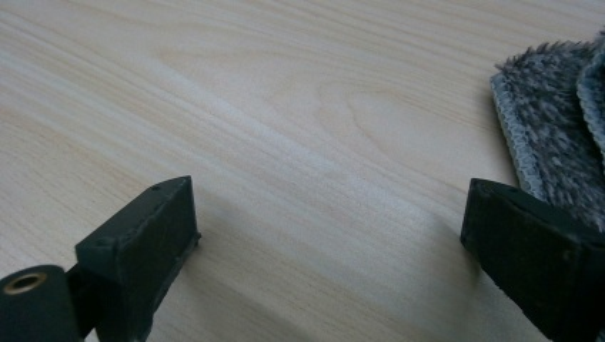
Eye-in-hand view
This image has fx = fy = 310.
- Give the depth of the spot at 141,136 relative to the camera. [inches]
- 4.7 inches.
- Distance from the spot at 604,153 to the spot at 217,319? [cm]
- 12.4 centimeters.
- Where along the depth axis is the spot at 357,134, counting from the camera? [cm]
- 12.1 centimeters.
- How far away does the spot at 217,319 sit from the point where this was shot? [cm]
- 8.9 centimeters.
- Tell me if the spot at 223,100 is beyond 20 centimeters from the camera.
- No.
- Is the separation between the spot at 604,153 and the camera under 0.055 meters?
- No.
